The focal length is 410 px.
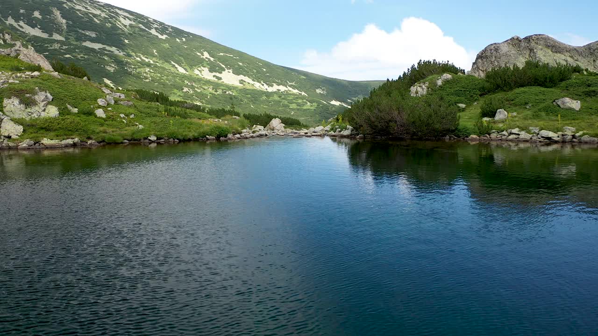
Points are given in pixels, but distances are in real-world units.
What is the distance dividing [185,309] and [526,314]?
8.19m

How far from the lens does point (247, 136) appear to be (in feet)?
224

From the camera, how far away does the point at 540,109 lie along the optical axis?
53.9 meters

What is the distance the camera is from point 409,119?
2152 inches

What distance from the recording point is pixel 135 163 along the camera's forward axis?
35562 millimetres

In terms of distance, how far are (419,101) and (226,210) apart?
1884 inches

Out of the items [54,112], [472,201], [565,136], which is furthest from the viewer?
[54,112]

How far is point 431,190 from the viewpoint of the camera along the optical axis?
23.3 m

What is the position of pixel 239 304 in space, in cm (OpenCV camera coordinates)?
(-150, 343, 1041)

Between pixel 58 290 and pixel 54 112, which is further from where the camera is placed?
pixel 54 112

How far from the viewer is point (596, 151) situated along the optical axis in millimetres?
37688

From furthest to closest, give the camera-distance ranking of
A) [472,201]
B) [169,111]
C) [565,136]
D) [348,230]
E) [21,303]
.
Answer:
[169,111]
[565,136]
[472,201]
[348,230]
[21,303]

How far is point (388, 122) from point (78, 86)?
159 ft

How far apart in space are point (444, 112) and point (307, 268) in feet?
149

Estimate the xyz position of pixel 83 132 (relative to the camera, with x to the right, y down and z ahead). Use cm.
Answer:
(-2792, -464, 5375)

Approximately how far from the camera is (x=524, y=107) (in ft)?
186

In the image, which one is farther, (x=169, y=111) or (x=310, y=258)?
(x=169, y=111)

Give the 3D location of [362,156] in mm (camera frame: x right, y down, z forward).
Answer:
(6057, -1095, 39625)

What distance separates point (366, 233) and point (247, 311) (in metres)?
7.03

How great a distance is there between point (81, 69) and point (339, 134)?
5138 cm

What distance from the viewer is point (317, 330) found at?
925cm

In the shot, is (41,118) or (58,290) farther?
(41,118)

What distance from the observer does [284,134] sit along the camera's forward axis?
76.4 meters
